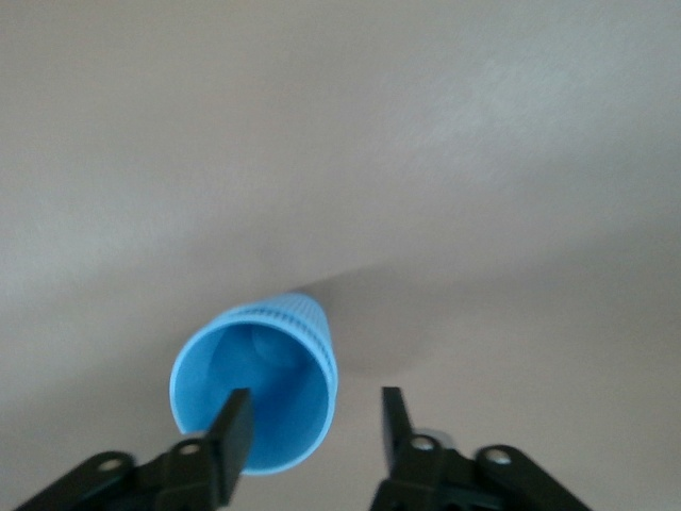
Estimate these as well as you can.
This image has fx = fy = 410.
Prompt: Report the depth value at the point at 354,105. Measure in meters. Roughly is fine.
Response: I'd say 0.30 m.

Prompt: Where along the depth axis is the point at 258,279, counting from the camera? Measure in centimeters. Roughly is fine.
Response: I'd say 32 cm.

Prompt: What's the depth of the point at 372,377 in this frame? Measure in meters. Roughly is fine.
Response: Maybe 0.33 m.

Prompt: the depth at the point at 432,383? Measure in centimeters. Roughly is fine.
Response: About 33 cm.

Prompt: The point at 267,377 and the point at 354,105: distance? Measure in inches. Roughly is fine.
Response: Looks like 8 in.

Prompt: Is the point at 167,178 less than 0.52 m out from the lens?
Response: Yes.

